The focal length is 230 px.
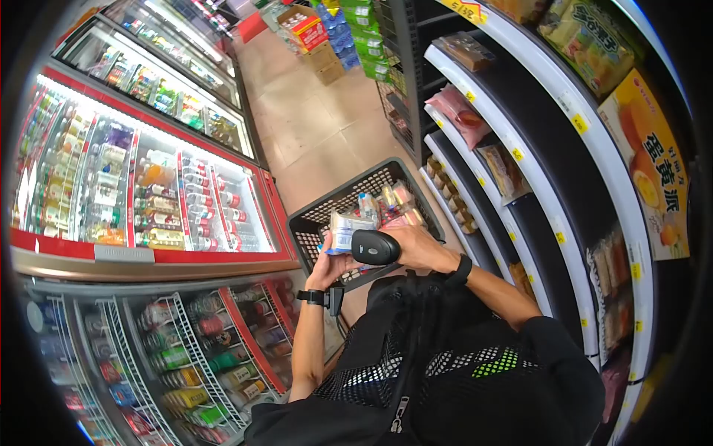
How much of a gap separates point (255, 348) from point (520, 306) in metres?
0.91

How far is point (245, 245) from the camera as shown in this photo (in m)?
1.28

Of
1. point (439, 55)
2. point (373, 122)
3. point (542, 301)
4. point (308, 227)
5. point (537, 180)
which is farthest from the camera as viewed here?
point (373, 122)

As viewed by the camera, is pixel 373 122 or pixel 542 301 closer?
pixel 542 301

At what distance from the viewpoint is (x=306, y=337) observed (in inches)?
17.12

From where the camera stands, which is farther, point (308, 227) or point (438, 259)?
point (308, 227)

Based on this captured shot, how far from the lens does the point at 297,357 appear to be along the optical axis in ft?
1.31

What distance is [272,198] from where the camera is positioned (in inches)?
61.35

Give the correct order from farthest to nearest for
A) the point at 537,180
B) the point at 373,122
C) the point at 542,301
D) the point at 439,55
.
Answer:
the point at 373,122, the point at 542,301, the point at 439,55, the point at 537,180

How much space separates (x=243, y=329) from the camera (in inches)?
29.56

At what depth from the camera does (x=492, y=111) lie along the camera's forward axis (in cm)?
38.9

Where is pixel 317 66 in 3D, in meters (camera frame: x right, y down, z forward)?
(-0.336, -1.205, 1.564)

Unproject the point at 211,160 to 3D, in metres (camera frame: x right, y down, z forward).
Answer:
(-0.884, -0.328, 1.147)

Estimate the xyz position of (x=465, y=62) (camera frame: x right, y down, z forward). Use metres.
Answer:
(0.238, -0.339, 0.384)

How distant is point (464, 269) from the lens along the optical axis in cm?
35.3

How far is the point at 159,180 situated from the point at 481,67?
136.5 cm

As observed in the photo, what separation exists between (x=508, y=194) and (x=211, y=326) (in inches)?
63.99

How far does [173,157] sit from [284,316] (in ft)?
3.34

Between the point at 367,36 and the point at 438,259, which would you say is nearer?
the point at 438,259

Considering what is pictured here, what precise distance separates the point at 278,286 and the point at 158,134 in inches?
43.77

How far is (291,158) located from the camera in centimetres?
178.5

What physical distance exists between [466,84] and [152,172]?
133.8 centimetres

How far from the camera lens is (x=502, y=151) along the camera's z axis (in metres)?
0.55
